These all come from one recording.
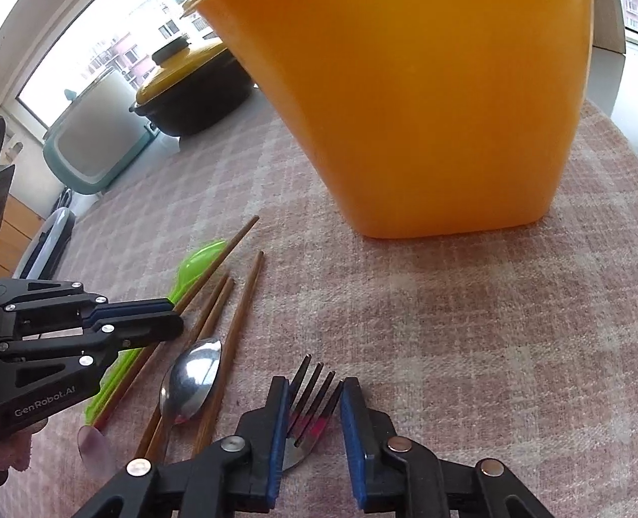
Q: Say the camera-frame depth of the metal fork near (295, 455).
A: 4.3 inches
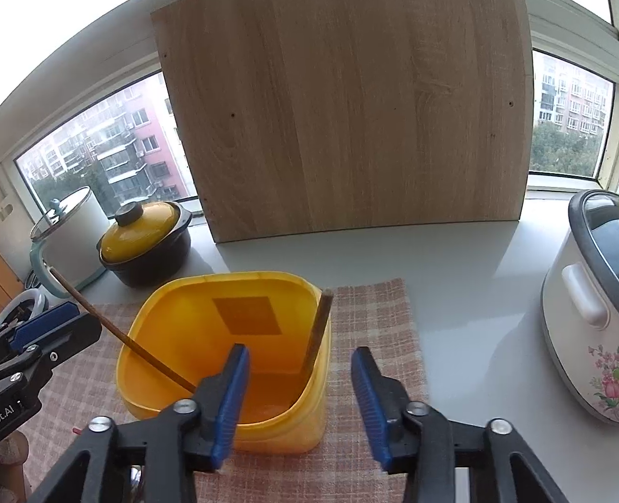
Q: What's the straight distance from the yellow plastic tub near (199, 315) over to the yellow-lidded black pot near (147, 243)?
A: 8.7 inches
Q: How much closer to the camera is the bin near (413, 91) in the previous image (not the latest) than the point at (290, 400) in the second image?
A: 7.4 inches
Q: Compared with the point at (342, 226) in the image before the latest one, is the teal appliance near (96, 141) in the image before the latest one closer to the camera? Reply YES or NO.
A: NO
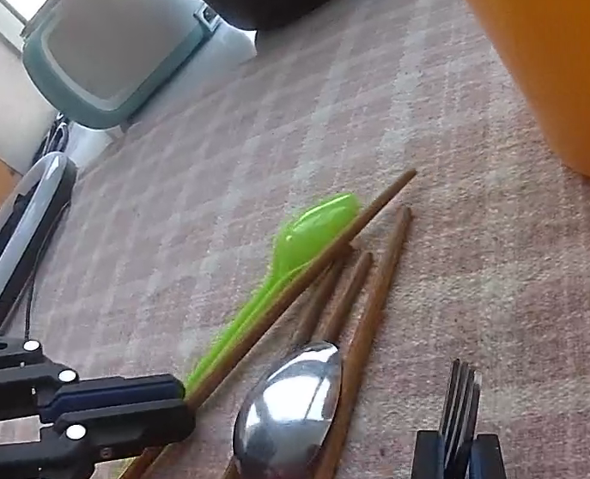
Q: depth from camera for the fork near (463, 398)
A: 4.8 inches
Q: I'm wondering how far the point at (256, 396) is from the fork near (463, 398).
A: 2.8 inches
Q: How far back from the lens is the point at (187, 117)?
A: 15.4 inches
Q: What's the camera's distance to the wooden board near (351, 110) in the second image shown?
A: 14.3 inches
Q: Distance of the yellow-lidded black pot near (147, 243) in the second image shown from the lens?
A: 15.3 inches
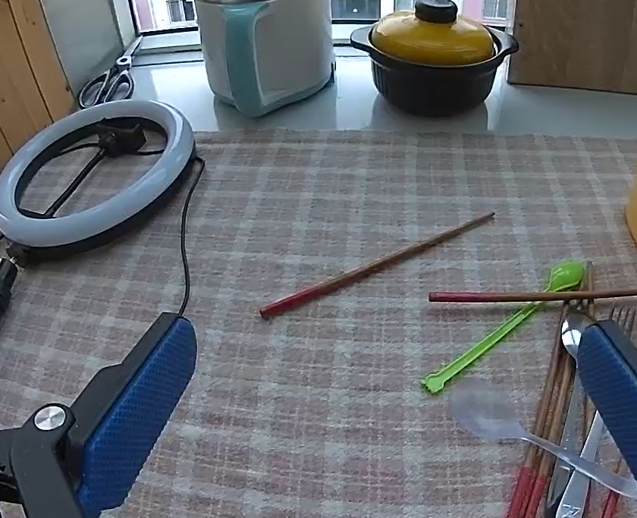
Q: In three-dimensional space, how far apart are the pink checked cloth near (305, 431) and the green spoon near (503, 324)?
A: 6.3 inches
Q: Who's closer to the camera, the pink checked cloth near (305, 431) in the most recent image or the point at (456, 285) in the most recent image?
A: the pink checked cloth near (305, 431) in the most recent image
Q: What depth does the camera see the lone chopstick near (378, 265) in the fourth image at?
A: 14.6 inches
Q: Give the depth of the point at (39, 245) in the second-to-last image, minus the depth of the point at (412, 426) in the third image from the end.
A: 15.6 inches
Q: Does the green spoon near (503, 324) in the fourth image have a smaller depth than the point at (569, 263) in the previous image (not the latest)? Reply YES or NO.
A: NO
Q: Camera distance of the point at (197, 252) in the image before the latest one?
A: 10.6 inches
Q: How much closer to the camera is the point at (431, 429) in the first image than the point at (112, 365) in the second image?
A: 8.6 inches
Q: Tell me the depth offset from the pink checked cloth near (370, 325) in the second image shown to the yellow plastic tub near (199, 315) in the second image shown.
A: -3.4 inches
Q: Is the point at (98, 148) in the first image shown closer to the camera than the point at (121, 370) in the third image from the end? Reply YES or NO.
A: NO
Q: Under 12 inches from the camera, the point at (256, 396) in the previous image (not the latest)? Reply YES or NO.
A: YES
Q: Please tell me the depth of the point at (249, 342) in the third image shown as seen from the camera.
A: 7.9 inches
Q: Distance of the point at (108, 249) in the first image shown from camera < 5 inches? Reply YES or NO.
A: NO
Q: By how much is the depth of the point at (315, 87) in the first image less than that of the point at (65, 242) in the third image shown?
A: 13.9 inches
